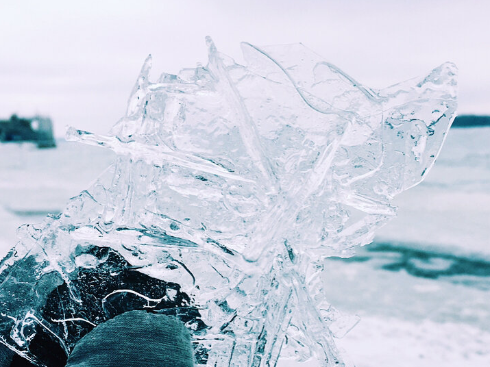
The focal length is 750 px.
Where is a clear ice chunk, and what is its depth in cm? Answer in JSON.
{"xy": [226, 217], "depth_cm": 19.7}
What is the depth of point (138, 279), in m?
0.19
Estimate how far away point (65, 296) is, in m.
0.19
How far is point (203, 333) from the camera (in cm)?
19.0
